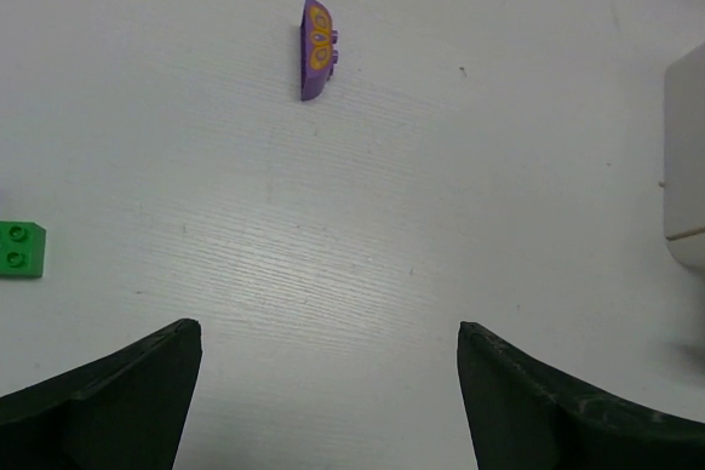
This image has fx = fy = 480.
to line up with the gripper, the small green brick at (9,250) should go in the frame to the right.
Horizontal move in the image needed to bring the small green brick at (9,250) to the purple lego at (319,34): right.
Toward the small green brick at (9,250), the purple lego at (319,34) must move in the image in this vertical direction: down.
